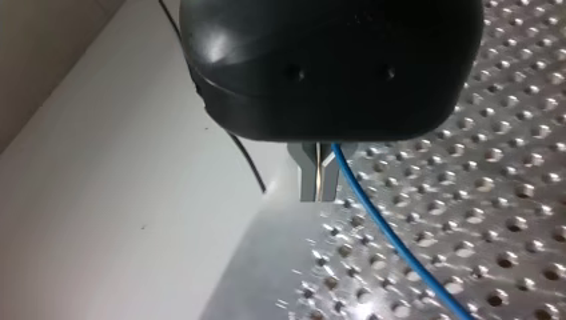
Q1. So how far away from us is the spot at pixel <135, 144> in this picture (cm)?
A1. The depth is 159.5cm.

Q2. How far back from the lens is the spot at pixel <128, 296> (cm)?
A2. I'd estimate 120.2cm.

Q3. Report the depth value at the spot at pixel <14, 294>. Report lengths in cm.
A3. The spot at pixel <14, 294> sits about 141.7cm away.

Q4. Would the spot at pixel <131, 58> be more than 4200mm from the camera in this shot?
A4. nope

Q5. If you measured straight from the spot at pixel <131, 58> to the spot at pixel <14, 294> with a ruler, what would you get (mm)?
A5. It comes to 1173mm.

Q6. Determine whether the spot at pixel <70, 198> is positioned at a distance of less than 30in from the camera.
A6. nope

